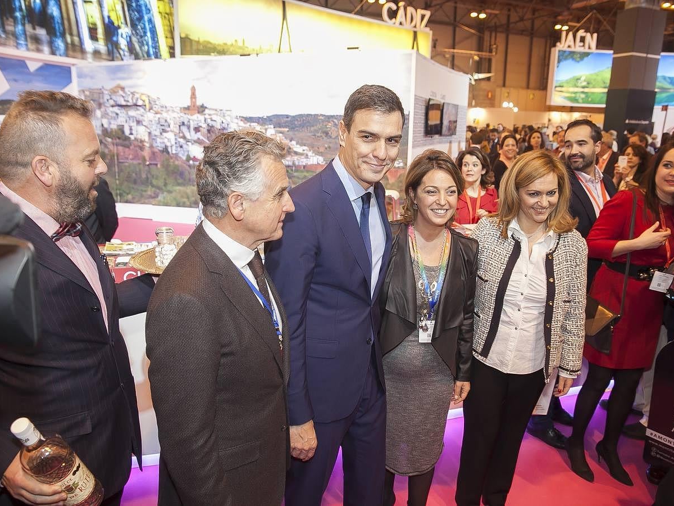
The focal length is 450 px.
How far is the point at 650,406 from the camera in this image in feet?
9.29

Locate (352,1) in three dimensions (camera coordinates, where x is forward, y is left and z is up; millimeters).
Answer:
(19227, -651, 10679)

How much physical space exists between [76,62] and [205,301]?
5.60m

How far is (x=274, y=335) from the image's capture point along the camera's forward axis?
139cm

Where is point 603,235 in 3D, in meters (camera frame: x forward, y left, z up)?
(2.72, -1.60, 0.10)

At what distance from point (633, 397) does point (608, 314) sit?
0.75m

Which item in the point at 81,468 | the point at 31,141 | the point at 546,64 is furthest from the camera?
the point at 546,64

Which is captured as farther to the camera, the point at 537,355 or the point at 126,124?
the point at 126,124

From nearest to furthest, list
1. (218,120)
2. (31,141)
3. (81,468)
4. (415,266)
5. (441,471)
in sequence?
(81,468)
(31,141)
(415,266)
(441,471)
(218,120)

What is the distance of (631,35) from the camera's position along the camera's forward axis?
35.9 ft

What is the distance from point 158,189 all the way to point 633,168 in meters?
5.40

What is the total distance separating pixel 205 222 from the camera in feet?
4.56

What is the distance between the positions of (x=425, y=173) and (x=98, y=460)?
5.39 ft

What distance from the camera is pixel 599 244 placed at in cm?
268

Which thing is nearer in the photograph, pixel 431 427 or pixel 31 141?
pixel 31 141

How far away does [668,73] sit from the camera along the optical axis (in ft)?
55.5

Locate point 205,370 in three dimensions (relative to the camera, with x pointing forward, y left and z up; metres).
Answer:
(1.19, 0.35, -0.31)

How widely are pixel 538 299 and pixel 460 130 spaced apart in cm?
443

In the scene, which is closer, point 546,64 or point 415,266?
point 415,266

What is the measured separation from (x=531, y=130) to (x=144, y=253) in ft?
55.4

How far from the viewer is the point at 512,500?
8.71 feet

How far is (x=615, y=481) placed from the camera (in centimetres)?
282

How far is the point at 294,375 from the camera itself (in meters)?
1.64
